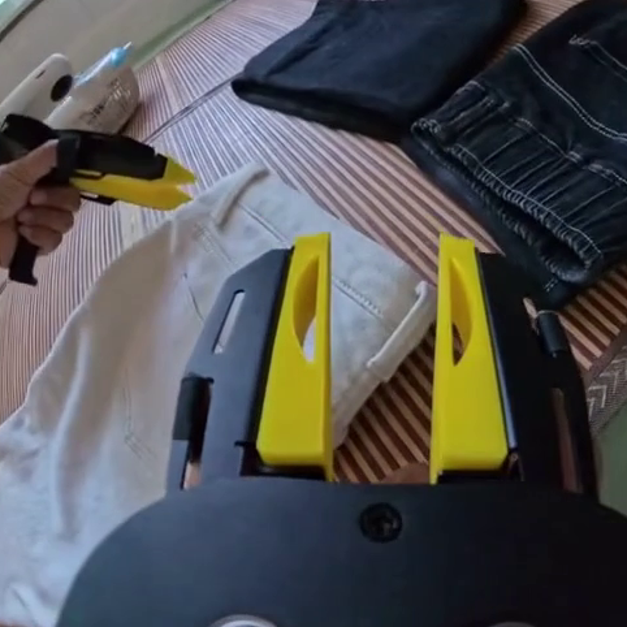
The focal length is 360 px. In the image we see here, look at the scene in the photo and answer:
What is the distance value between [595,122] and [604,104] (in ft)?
0.117

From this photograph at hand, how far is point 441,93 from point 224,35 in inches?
37.58

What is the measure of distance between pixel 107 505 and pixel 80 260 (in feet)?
1.582

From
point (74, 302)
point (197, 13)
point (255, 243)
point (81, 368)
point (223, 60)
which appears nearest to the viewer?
point (255, 243)

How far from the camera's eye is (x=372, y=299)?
293 millimetres

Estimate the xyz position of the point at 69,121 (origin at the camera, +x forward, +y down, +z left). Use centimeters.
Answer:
(78.2, -45.5, 67.7)

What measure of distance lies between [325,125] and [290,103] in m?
0.091

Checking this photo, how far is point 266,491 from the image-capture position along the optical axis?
0.059 metres

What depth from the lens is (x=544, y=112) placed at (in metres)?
0.284

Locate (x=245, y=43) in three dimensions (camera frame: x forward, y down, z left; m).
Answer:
(0.823, -0.715, 0.223)

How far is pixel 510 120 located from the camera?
295 millimetres

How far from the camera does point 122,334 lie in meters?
0.451

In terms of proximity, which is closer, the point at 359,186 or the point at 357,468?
the point at 357,468

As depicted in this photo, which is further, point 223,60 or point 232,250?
point 223,60

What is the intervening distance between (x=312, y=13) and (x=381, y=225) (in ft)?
1.938

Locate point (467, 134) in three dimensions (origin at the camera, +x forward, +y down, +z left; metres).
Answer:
(0.311, -0.177, -0.151)

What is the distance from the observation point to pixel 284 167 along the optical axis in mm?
489

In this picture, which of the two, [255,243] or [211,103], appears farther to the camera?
[211,103]

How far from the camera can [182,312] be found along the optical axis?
1.330 feet

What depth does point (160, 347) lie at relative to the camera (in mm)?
412

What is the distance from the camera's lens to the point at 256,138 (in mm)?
555

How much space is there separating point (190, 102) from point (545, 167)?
818 mm

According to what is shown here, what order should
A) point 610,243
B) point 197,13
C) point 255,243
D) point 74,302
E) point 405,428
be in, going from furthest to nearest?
point 197,13 > point 74,302 > point 255,243 > point 405,428 > point 610,243
